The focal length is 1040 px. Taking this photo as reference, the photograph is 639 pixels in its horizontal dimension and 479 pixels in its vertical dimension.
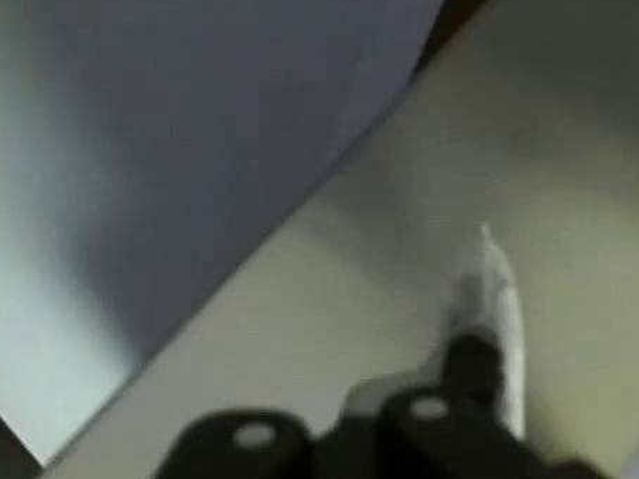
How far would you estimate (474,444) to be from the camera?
11.0 centimetres

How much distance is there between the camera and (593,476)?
95mm

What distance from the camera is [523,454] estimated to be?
0.106m

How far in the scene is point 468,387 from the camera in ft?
0.413

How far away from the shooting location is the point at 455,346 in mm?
135
